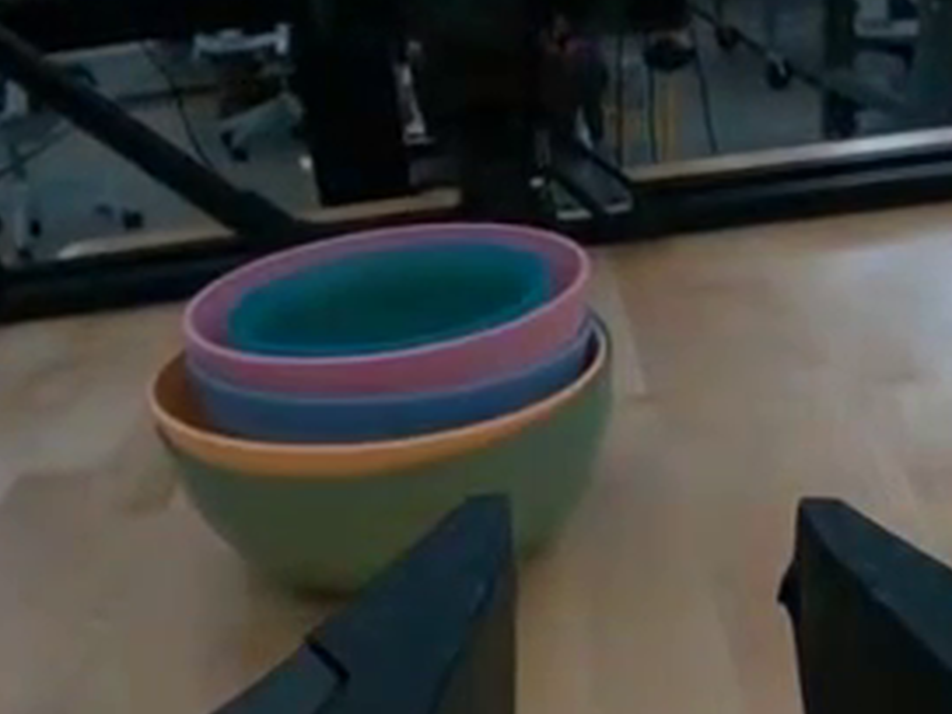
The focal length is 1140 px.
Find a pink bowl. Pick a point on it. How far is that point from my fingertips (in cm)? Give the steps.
Where the fingertips would meet: at (638, 549), depth ≈ 10.9 cm
Pink bowl: at (509, 348), depth ≈ 37.1 cm
Ahead = object depth − fingertip depth = 37.1 − 10.9 = 26.2 cm
Right of the fingertips ≈ -1.6 cm
Down from the fingertips ≈ -2.1 cm
Straight-line distance = √(ahead² + right² + down²) = √(26.2² + (-1.6)² + (-2.1)²) = 26.3 cm
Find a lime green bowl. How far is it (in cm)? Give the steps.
Pixel: (323, 526)
Opposite edges: (209, 518), (600, 438)
Apparent size = √((600 − 209)² + (518 − 438)²) = 399 px
Real size ≈ 13.6 cm
Depth = focal length × real size ÷ apparent size = 1140 × 13.6 ÷ 399 = 38.9 cm
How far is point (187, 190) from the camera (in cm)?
73.1
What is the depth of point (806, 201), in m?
0.759
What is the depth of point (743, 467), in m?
0.465
